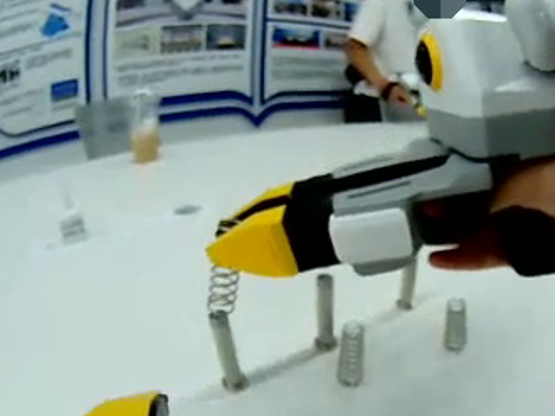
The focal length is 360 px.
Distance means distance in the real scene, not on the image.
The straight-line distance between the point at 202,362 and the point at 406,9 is 158.4 cm.
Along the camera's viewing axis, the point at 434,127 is 16.5 cm out.
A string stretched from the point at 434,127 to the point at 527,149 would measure 5.8 cm.
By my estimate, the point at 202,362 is 23.5 cm from the camera.
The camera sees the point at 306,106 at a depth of 252.5 cm.
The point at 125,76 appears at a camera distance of 188.3 cm.
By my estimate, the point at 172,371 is 22.7 cm from the camera.
